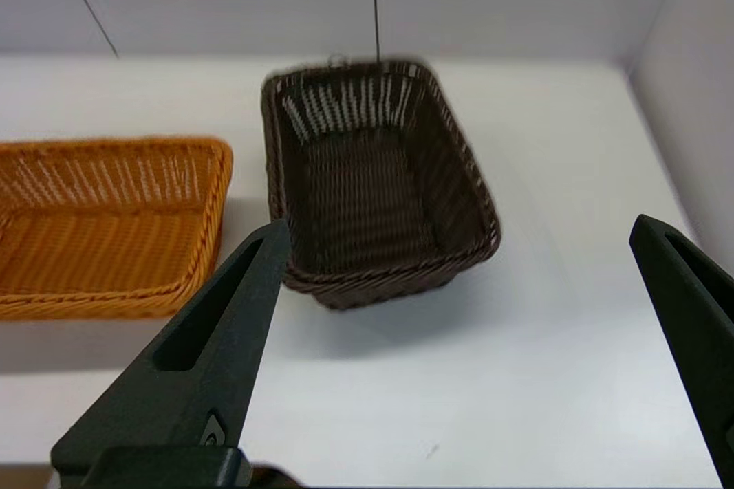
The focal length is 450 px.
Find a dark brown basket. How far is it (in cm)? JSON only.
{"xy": [379, 191], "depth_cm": 53.7}
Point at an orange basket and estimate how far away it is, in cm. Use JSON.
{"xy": [101, 207], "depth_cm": 49.6}
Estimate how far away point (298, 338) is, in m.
0.43
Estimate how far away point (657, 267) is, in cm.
11.0
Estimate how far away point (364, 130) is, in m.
0.58
